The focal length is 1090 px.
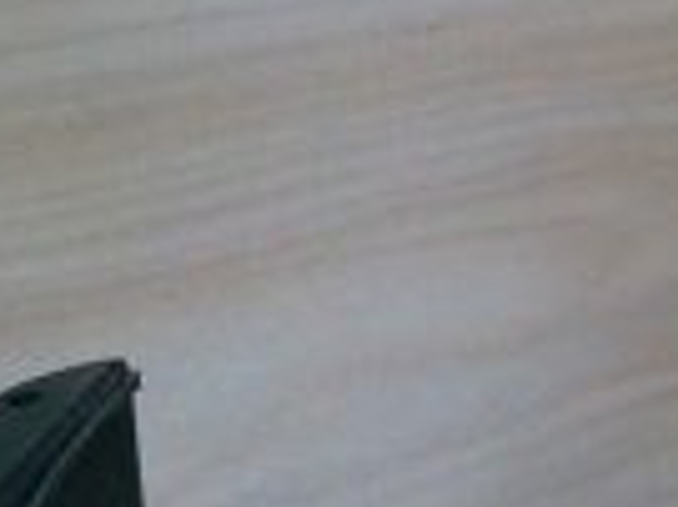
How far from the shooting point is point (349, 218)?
0.480 feet

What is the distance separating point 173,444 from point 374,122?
5.3 centimetres

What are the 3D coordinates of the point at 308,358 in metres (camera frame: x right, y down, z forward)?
(-0.003, 0.013, 0.137)

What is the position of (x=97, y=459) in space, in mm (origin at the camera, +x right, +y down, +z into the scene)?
(-19, 17, 88)

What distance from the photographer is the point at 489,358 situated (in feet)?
0.456

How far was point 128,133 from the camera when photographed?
0.488 feet

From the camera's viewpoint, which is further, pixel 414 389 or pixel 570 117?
pixel 570 117

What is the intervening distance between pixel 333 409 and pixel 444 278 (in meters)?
0.024

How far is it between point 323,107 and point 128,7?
0.100ft

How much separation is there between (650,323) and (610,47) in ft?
0.148

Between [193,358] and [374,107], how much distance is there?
4.4 cm

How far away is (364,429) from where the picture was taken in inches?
5.24

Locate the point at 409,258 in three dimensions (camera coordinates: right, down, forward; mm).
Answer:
(10, 1, 144)

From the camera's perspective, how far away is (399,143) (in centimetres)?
15.2

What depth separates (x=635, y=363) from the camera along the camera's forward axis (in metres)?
0.140

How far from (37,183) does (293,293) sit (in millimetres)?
35

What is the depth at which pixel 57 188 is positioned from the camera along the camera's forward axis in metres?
0.144

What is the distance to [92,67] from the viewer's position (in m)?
0.153

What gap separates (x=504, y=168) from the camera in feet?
0.500
